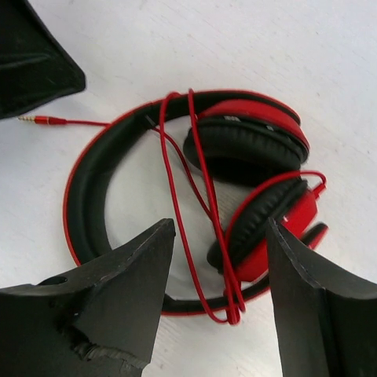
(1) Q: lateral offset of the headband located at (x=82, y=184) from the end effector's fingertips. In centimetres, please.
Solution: left: 10.4 centimetres
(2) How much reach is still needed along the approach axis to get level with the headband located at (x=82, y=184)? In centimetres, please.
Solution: 6.5 centimetres
